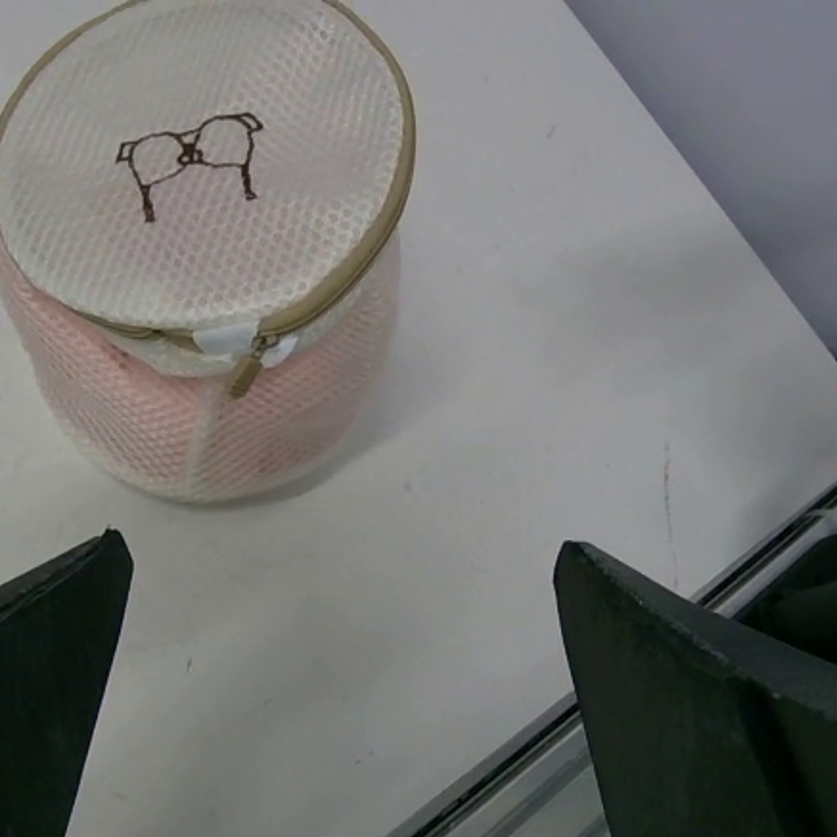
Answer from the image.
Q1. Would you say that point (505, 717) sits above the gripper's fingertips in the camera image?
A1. No.

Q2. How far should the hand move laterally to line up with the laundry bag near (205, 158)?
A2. It's 2.3 in left.

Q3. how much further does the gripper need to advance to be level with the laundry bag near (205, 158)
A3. Around 7.2 in forward.

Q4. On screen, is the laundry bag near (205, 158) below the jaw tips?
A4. No.

